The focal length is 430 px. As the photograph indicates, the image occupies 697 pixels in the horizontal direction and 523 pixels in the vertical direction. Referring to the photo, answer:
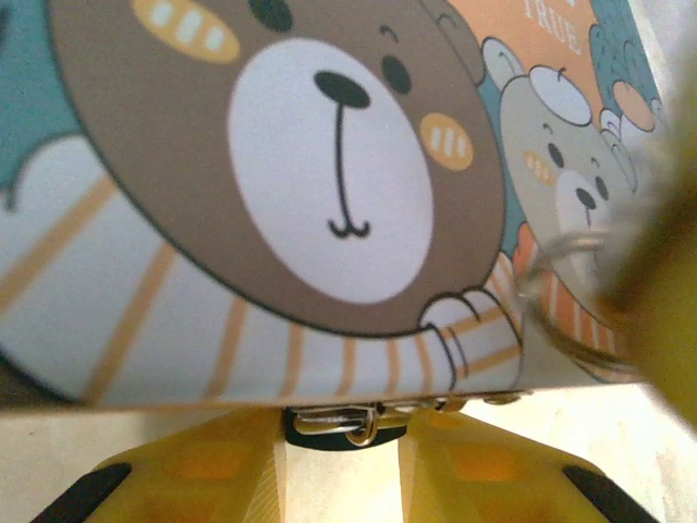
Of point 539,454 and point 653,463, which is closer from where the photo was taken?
point 539,454

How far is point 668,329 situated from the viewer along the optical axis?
0.029 meters

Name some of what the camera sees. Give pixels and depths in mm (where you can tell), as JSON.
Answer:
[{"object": "wire ring", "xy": [565, 296]}, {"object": "bear-picture box", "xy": [272, 196]}, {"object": "padlock", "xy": [345, 421], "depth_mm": 82}]

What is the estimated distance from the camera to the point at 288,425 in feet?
0.285

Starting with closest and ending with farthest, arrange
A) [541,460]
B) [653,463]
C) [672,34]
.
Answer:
1. [541,460]
2. [653,463]
3. [672,34]

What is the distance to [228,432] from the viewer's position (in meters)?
0.075

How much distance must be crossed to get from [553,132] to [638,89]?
1.89 inches

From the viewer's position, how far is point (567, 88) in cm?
7.8

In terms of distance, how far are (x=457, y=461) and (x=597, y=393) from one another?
162 mm

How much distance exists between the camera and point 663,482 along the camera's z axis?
20.8cm

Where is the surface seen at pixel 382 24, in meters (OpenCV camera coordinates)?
(0.005, -0.030, 0.053)

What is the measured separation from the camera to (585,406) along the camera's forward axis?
0.611 ft

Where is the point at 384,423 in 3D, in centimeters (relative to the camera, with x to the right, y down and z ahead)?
(0.9, 3.2, 8.6)

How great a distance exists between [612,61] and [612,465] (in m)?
0.171

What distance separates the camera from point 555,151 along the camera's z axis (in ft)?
0.229

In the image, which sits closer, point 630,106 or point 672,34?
point 630,106

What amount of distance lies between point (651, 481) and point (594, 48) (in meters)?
0.208

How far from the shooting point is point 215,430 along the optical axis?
75 millimetres
